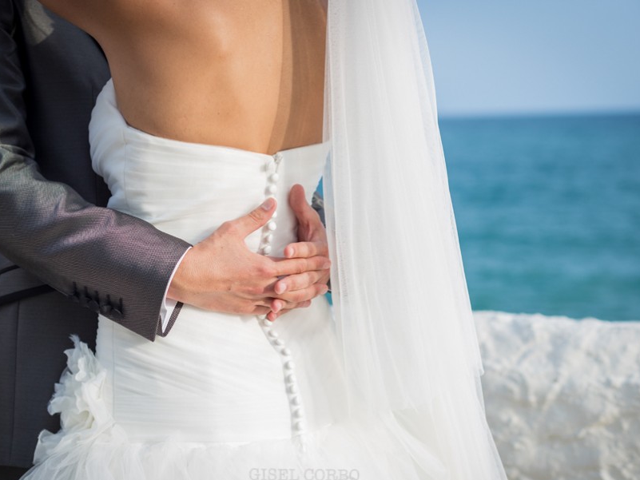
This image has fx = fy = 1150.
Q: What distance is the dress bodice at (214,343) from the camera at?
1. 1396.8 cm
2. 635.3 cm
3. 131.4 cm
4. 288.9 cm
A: 3.
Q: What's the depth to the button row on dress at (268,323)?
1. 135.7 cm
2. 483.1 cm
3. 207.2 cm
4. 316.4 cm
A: 1.
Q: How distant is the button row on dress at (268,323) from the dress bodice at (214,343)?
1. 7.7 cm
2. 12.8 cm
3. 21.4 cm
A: 1.
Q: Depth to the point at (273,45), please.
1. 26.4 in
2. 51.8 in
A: 2.
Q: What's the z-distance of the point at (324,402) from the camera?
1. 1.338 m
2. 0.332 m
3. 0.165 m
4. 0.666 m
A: 1.
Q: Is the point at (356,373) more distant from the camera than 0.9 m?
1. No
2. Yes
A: 2.
